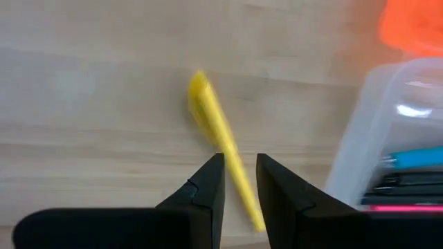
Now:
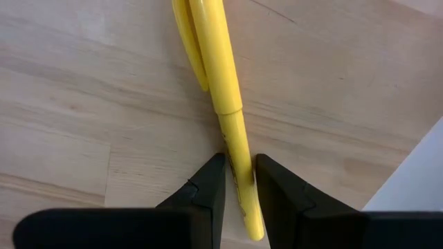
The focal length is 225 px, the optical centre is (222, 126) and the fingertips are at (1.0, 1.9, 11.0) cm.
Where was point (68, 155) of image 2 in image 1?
[135, 201]
